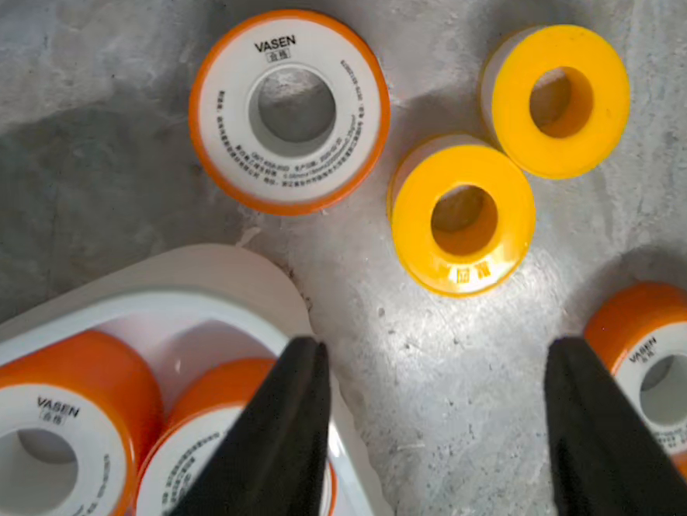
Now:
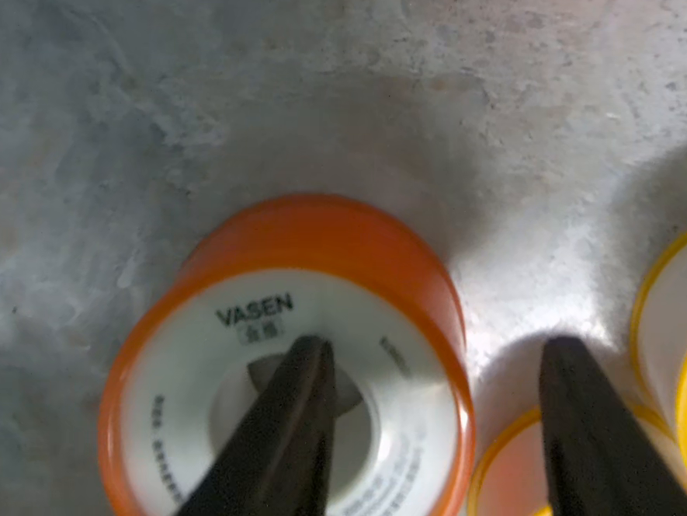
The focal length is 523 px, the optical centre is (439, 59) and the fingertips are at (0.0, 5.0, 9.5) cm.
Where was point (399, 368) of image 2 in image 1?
[351, 78]
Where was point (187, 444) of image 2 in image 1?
[236, 119]
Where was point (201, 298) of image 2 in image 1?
[246, 35]
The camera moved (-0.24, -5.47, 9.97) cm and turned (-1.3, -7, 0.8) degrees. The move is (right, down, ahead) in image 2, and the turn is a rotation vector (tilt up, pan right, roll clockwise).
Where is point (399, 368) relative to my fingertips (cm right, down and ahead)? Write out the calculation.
In image 1: (351, 78)
Lens distortion: small
With the camera's turn undone = (351, 78) rotated by (1.3, 7, -0.8) degrees = (416, 67)
Disparity in y = 67 − 368 = -301 px
Pixels from centre = 67 − 59 = 8 px
Depth = (focal length × move down − pixels from centre × move ahead) ÷ disparity = (523 × (-5.47) − 8 × 9.97) ÷ (-301) = (-2860.81 − 79.76) ÷ (-301) = -2940.57 ÷ (-301) = 9.8 cm
Right of the camera ≈ -0.7 cm
Down from the camera ≈ 5.4 cm
Offset = (right, down, depth) − fingertips = (-0.7, 5.4, 9.8) − (0.0, 5.0, 9.5) = (-0.7, 0.4, 0.3) cm
Between the fingers? yes
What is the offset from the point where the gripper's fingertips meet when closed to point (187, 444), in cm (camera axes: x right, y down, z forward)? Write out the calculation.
In image 1: (236, 119)
Lens distortion: small
With the camera's turn undone = (236, 119) rotated by (1.3, 7, -0.8) degrees = (308, 107)
Disparity in y = 107 − 444 = -337 px
Pixels from centre = 107 − 59 = 48 px
Depth = (focal length × move down − pixels from centre × move ahead) ÷ disparity = (523 × (-5.47) − 48 × 9.97) ÷ (-337) = (-2860.81 − 478.56) ÷ (-337) = -3339.37 ÷ (-337) = 9.9 cm
Right of the camera ≈ -4.8 cm
Down from the camera ≈ 6.8 cm
Offset = (right, down, depth) − fingertips = (-4.8, 6.8, 9.9) − (0.0, 5.0, 9.5) = (-4.8, 1.8, 0.4) cm
Between the fingers? maybe
